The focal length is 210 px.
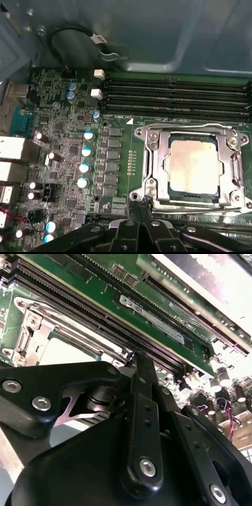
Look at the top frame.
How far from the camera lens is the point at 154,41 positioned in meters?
0.17

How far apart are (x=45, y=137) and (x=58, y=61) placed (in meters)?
0.07

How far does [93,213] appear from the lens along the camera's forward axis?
0.17 m

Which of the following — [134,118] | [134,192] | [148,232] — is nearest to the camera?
[148,232]

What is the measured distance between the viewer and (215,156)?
0.18m

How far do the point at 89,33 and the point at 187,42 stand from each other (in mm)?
80

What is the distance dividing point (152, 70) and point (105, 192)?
0.414 feet

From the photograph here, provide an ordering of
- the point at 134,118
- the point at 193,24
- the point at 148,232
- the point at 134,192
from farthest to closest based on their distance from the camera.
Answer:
1. the point at 134,118
2. the point at 134,192
3. the point at 193,24
4. the point at 148,232

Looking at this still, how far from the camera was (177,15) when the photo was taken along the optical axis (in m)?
0.14

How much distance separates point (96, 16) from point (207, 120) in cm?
12.9

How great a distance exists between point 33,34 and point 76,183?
0.415 feet

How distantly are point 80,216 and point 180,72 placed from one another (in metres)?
0.16

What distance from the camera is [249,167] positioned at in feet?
0.59

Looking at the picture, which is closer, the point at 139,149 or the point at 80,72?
the point at 139,149

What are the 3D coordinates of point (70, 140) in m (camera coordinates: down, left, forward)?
(0.014, 0.051, 0.192)

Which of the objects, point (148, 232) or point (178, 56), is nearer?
point (148, 232)

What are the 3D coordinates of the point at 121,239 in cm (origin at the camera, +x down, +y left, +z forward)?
(4.6, 0.2, 8.3)

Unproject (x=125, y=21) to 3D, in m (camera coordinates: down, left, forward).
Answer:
(-0.078, 0.000, 0.155)

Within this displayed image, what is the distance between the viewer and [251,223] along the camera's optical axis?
0.17 metres

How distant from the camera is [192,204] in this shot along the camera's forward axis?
0.557 ft

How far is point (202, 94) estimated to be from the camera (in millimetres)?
198

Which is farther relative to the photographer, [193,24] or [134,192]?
[134,192]

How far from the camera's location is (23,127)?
19.1cm
